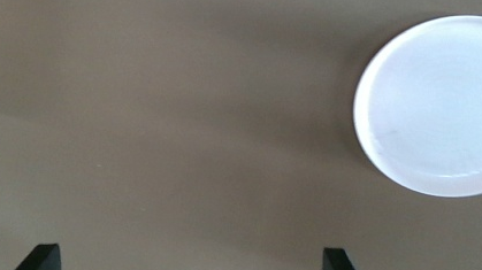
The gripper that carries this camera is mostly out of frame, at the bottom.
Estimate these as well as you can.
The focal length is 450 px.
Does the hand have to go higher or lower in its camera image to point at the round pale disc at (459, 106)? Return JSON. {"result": "up"}
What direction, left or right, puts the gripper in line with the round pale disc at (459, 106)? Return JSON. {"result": "right"}
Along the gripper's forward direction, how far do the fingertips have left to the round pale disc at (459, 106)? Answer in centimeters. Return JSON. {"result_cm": 27.5}
